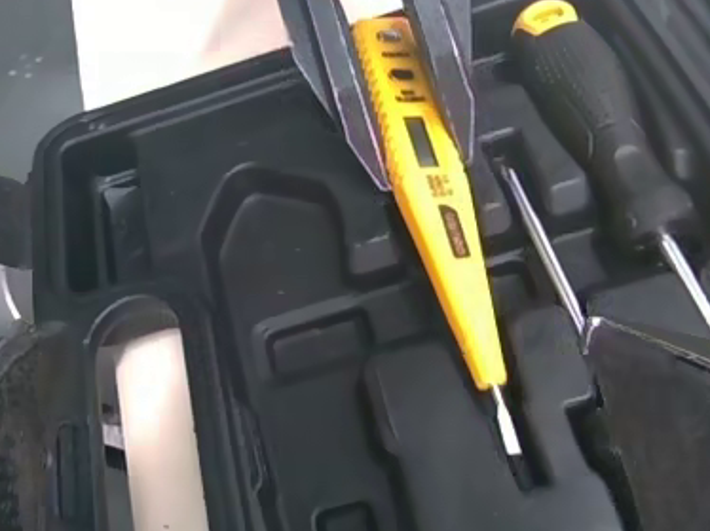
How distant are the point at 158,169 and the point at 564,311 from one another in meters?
0.12

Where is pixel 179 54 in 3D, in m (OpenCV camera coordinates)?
(-0.065, -0.078, 0.268)

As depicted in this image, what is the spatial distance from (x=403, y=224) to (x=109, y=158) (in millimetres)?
97

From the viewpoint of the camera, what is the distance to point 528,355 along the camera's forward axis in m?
0.18

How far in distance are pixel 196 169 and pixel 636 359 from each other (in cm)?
15.5

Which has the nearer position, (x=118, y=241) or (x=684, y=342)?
(x=684, y=342)

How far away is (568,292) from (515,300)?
0.01 m

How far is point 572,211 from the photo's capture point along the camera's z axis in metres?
0.20

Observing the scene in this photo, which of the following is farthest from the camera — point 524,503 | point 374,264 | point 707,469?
point 374,264

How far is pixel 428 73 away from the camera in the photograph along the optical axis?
19.7cm

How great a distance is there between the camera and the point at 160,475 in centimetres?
18.2

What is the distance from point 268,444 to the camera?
182 millimetres

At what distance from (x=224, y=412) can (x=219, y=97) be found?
0.335 ft

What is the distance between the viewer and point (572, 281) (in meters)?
0.19

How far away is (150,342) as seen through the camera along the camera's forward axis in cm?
20.0

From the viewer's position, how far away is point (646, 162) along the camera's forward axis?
0.640 feet

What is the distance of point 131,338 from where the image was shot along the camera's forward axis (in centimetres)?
19.7

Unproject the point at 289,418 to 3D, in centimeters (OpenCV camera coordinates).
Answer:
(-1.7, 3.8, 18.4)

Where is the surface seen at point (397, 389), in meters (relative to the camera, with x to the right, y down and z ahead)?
(0.010, 0.030, 0.179)

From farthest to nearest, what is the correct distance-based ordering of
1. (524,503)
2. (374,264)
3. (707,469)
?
(374,264)
(524,503)
(707,469)

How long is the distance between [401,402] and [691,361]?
0.10 metres

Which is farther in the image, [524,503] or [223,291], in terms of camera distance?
[223,291]

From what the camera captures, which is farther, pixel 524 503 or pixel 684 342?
pixel 524 503
